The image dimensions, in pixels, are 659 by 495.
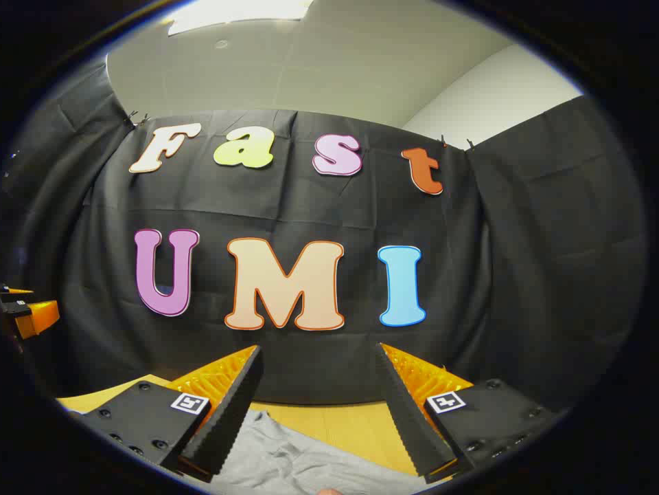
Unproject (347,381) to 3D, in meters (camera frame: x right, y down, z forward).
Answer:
(0.065, 0.520, 0.631)

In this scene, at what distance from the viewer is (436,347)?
737mm

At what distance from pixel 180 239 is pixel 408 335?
0.878m

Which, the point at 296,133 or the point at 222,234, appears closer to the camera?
the point at 222,234

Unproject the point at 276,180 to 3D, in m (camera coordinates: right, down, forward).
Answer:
(-0.201, -0.292, 0.794)

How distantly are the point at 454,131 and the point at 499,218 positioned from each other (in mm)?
1570

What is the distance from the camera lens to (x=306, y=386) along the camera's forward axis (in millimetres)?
603

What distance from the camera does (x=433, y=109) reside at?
7.101 feet

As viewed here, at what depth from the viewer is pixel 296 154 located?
0.870 m

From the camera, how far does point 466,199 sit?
106.8 centimetres

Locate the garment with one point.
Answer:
(286, 460)

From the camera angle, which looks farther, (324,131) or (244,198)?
(324,131)

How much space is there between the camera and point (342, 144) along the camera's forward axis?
0.958m

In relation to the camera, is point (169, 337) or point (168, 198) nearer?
point (169, 337)

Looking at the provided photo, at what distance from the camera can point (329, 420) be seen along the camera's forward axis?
492mm

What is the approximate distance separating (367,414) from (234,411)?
73.3 centimetres

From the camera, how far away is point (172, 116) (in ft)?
2.535

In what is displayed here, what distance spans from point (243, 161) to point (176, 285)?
1.915 feet
